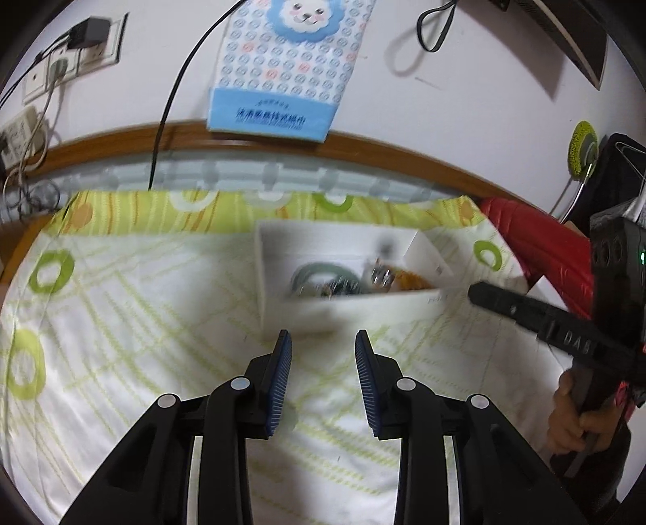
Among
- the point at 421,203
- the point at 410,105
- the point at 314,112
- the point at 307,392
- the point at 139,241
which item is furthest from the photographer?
the point at 421,203

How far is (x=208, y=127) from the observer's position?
220mm

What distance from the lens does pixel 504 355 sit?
0.722ft

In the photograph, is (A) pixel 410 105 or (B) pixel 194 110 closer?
(B) pixel 194 110

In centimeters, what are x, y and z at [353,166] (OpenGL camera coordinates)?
(4.9, 17.4, -37.5)

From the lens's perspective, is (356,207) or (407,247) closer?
(407,247)

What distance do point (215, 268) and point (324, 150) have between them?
218 millimetres

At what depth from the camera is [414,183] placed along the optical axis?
0.411 metres

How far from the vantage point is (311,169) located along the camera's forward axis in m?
0.369

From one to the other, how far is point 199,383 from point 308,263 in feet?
0.508

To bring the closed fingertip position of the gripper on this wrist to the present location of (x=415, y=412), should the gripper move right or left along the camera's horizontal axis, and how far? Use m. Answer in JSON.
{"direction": "right", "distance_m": 0.029}

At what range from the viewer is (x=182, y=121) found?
9.70 inches

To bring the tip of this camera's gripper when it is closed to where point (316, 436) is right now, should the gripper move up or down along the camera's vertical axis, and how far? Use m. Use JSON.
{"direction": "down", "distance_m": 0.072}

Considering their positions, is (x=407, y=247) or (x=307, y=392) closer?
(x=307, y=392)

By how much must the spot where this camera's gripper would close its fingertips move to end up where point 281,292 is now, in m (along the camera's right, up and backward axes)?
(-0.037, 0.018, -0.087)

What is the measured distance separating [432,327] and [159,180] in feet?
1.419

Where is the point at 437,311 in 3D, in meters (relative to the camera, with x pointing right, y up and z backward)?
(0.116, -0.038, -0.231)

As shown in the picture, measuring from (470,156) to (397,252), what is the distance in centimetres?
31.4

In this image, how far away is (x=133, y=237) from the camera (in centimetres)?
21.4

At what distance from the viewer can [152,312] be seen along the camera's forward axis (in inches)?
6.58

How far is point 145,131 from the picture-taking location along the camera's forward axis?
0.738 feet

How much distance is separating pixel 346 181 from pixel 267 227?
226mm

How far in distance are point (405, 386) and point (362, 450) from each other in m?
0.099

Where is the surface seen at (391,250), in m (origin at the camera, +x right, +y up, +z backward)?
(0.081, 0.028, -0.283)

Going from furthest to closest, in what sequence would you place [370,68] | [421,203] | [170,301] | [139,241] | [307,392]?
[421,203]
[370,68]
[139,241]
[170,301]
[307,392]

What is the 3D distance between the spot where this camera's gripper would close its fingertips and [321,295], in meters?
0.095

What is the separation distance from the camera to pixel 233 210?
0.913ft
